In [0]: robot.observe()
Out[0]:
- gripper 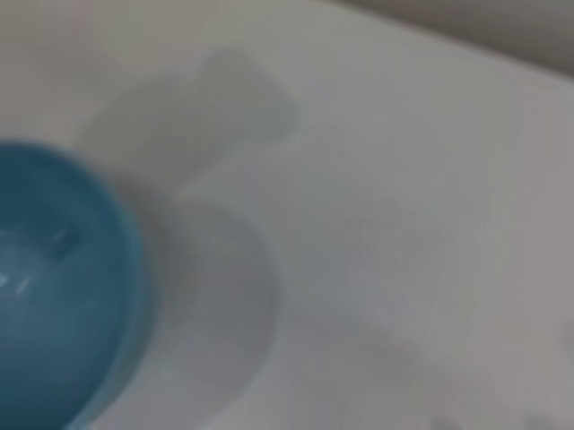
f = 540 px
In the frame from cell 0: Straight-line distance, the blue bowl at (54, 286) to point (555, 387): 31.1 cm.
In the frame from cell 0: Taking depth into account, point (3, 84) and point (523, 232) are 40.5 cm apart.
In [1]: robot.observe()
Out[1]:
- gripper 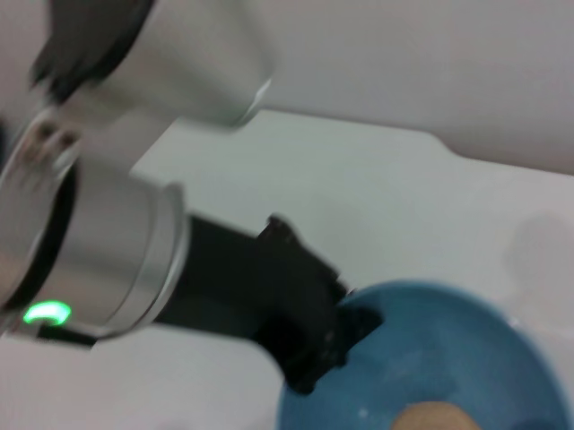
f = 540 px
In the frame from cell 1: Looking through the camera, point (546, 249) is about 40.9 cm away.
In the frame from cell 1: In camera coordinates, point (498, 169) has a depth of 47.3 cm.
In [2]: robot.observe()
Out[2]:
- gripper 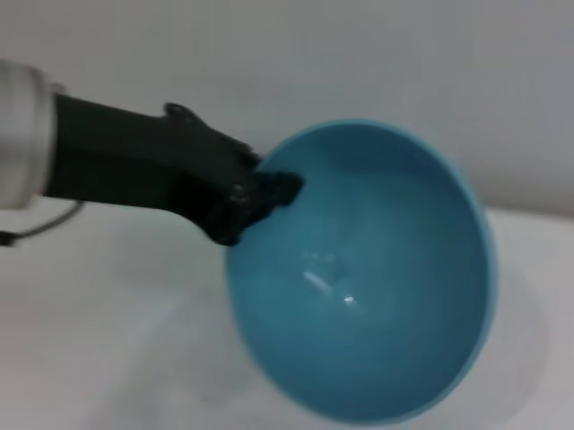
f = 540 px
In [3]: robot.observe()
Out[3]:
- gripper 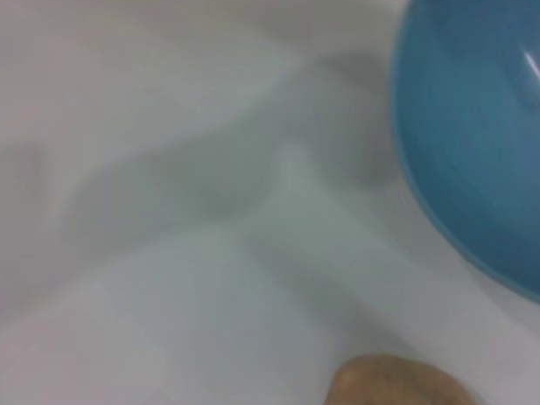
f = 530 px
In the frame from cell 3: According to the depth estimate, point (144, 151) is 31.7 cm from the camera.
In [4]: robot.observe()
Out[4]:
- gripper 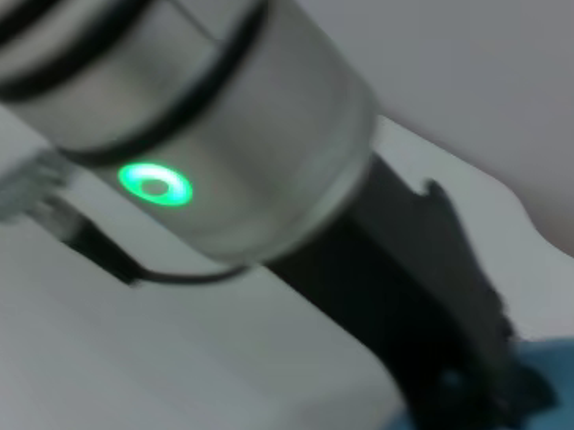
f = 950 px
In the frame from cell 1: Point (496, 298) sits 40.1 cm from the camera.
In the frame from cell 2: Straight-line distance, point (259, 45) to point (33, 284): 29.7 cm.
